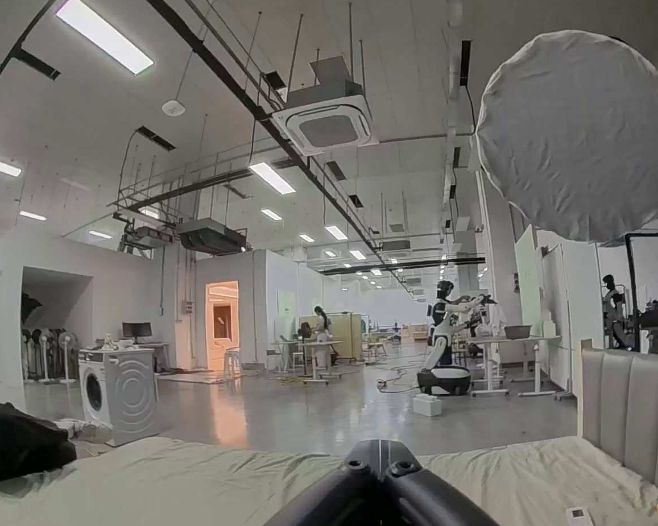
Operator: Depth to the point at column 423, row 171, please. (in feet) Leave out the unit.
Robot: 26.6
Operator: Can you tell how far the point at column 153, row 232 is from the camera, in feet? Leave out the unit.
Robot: 24.5
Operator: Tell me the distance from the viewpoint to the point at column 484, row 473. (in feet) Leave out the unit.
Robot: 2.5
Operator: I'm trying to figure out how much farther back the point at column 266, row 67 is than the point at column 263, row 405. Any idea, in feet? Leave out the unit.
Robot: 2.3
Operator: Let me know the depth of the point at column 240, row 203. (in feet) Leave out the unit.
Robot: 28.7
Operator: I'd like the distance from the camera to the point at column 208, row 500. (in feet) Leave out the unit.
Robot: 2.4
